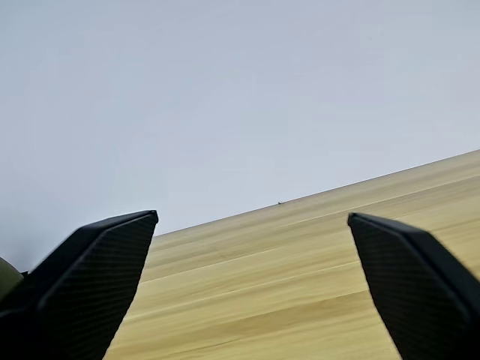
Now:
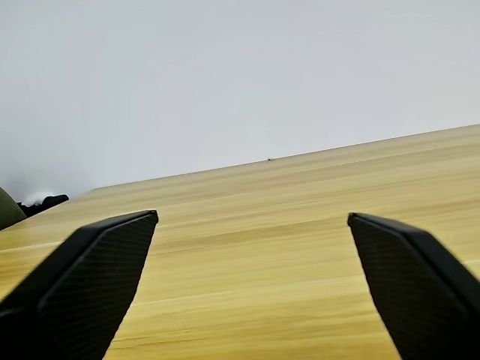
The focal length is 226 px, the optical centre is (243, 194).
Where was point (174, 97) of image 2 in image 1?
[179, 158]
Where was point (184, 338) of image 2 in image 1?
out of view
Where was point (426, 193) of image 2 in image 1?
[468, 247]
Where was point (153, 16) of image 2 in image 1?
[155, 88]
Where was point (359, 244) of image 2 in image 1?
on the gripper
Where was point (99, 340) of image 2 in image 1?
on the gripper
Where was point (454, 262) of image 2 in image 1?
on the gripper
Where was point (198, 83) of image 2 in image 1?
[202, 143]
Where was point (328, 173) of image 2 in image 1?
hidden
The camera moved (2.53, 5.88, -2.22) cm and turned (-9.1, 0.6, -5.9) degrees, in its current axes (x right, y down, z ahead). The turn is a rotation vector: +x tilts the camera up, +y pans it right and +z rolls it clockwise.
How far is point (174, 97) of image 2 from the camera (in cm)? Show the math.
Match in image 1: (179, 158)
Lens distortion: small
Without the rotation = (179, 158) rotated by (9.1, -0.6, 5.9) degrees = (180, 113)
Parallax in y = 113 - 97 = 16 px
Pixels from centre = 113 - 194 = -81 px
Depth = (focal length * move down - pixels from centre * move ahead) / parallax = (226 * 5.88 - (-81) * (-2.22)) / 16 = (1328.88 - 179.82) / 16 = 1149.06 / 16 = 71.8 cm
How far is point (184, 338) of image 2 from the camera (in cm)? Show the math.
Match in image 1: out of view, so can't triangulate
Depth ~ 18.5 cm
